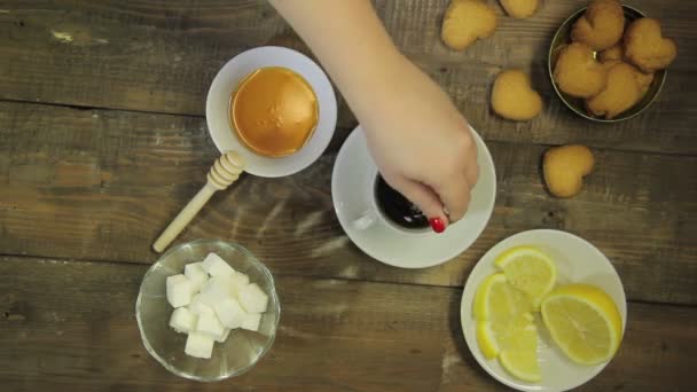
Q: What's the camera's distance to the white bowl of honey near <272, 110>? Round it.
A: 36 inches
Q: Could a parallel gripper set to 3 inches close around the metal bowl near <580, 102>?
A: No
Q: Could a parallel gripper set to 3 inches close around the glass bowl near <175, 342>?
A: No
Q: The white bowl of honey near <272, 110> — how wide is it in reality? Round it.
A: 5 inches
Q: 4 inches of clearance, enough for the white saucer near <392, 236>?
A: No
Q: distance from the glass bowl near <175, 342> to the metal bowl near <580, 102>? Round it.
A: 17 inches
